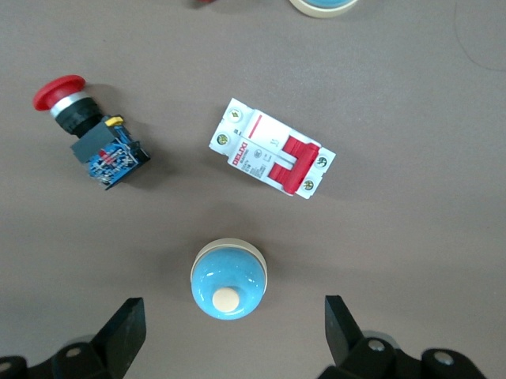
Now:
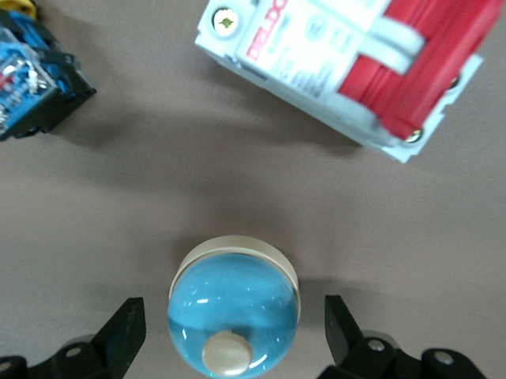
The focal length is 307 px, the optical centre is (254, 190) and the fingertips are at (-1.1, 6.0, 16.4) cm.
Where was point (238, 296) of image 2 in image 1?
[231, 270]
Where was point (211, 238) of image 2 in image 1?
[215, 239]
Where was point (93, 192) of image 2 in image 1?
[146, 213]
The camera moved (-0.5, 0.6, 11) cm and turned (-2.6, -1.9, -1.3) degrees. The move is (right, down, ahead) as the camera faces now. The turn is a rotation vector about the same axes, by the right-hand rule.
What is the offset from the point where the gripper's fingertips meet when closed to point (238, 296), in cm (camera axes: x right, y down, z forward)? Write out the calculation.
Match in image 1: (231, 270)
Lens distortion: small
Without the rotation = (231, 270) rotated by (2.6, 1.9, 1.3) degrees = (240, 255)
Parallax in y = 255 - 296 = -41 px
Pixels from centre = 255 - 190 = 65 px
Depth = (focal length * move down - pixels from centre * move ahead) / parallax = (307 * 0.6 - 65 * 11) / (-41) = (184.2 - 715) / (-41) = -530.8 / (-41) = 12.9 cm
Right of the camera = (x - centre x) * depth / focal length = (238 - 254) * 12.9 / 307 = -0.7 cm
Down from the camera = (y - centre y) * depth / focal length = (296 - 190) * 12.9 / 307 = 4.5 cm
Offset = (right, down, depth) - fingertips = (-0.7, 4.5, 12.9) - (-1.1, 6.0, 16.4) = (0.4, -1.5, -3.5) cm
Would the fingertips close on that exact spot? no
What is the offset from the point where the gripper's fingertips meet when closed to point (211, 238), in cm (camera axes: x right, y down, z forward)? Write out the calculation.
Match in image 1: (215, 239)
Lens distortion: small, but the parallax is too slight for a reliable depth
Depth ~ 15.0 cm
Right of the camera = (x - centre x) * depth / focal length = (211 - 254) * 15.0 / 307 = -2.1 cm
Down from the camera = (y - centre y) * depth / focal length = (238 - 190) * 15.0 / 307 = 2.3 cm
Offset = (right, down, depth) - fingertips = (-2.1, 2.3, 15.0) - (-1.1, 6.0, 16.4) = (-1.0, -3.7, -1.4) cm
Would the fingertips close on that exact spot? no
